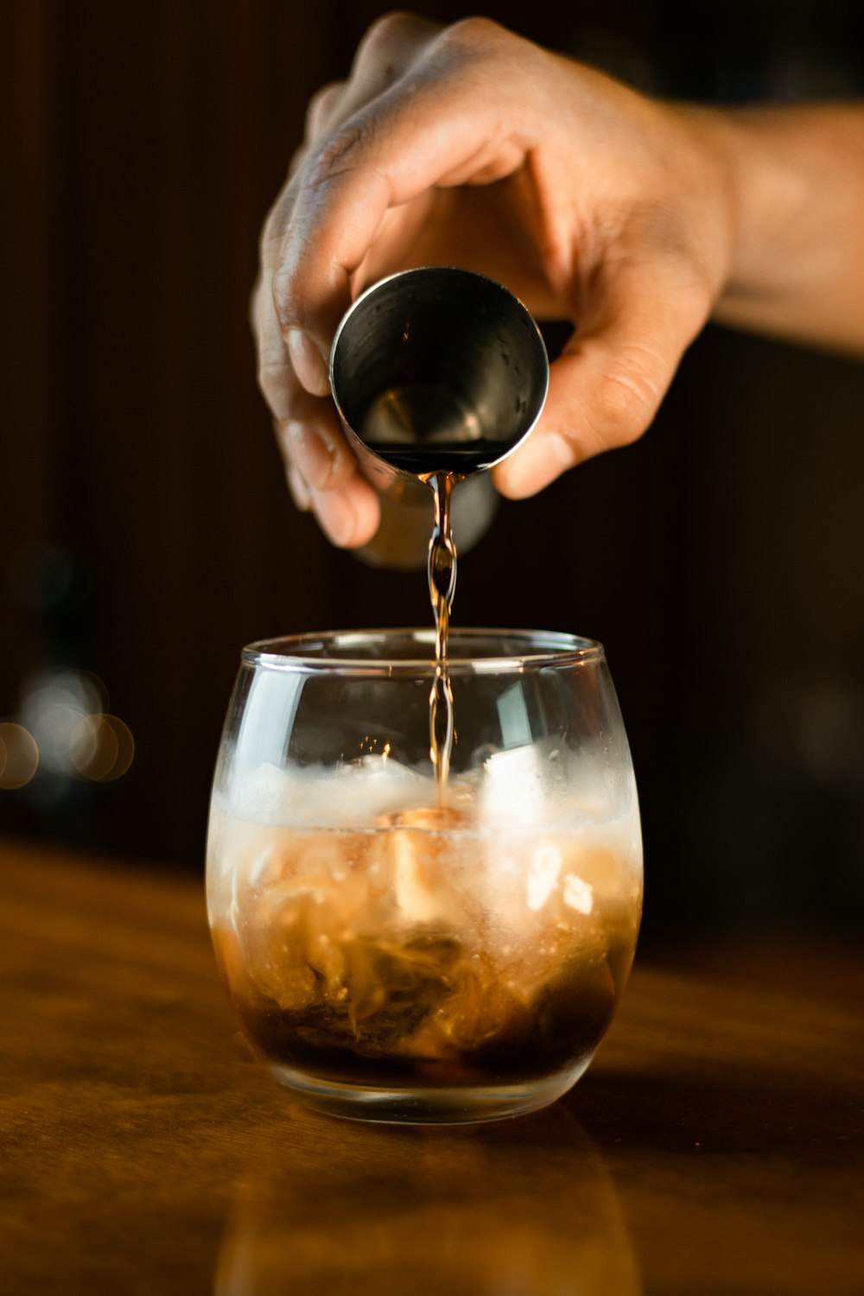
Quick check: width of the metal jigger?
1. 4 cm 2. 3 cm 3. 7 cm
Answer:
1
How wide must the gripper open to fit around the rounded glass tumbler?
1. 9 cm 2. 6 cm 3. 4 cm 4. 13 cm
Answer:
1
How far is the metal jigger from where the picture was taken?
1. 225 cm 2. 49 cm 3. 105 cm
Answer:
2
